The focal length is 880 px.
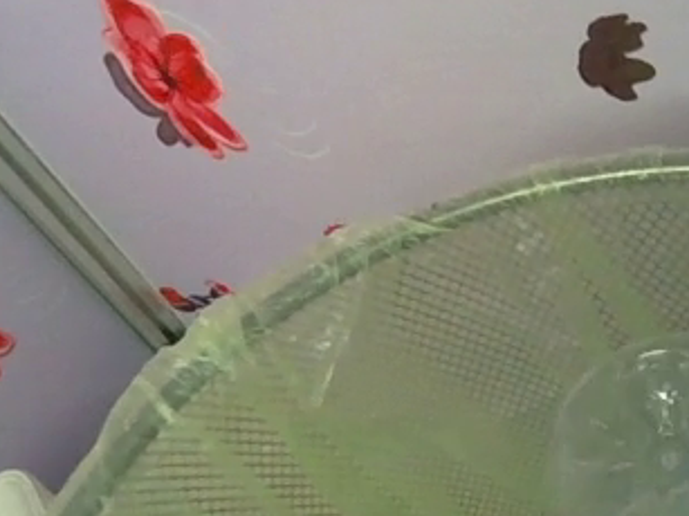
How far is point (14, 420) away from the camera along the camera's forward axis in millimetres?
688

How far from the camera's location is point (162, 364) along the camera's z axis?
23.6 cm

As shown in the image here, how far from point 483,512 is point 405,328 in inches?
3.28

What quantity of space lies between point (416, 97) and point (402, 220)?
20.5 centimetres

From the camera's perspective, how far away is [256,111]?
0.496 m

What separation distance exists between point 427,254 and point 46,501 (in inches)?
15.62

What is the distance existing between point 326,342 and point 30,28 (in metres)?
0.382

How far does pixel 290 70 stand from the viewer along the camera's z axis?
0.456m

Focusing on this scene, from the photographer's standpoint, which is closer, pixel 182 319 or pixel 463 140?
pixel 463 140

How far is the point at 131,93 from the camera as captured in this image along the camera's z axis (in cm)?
54.1

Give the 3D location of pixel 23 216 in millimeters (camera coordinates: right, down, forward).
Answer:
(-248, -32, 685)

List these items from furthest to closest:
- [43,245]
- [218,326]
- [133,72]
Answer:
1. [43,245]
2. [133,72]
3. [218,326]

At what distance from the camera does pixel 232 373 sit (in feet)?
0.783

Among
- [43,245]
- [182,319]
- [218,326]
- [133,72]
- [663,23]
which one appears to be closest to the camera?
[218,326]

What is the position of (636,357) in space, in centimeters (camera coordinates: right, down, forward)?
(8.3, 2.8, 24.5)

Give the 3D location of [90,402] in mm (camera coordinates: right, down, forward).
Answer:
(-213, 122, 740)

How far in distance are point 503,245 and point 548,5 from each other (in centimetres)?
16.0

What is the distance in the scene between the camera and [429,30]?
39.3cm

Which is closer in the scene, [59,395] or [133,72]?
[133,72]

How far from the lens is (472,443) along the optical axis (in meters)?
0.273

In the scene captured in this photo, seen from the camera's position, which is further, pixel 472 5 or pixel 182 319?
pixel 182 319

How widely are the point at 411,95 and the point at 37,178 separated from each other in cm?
35.6

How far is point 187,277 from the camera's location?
69.4cm
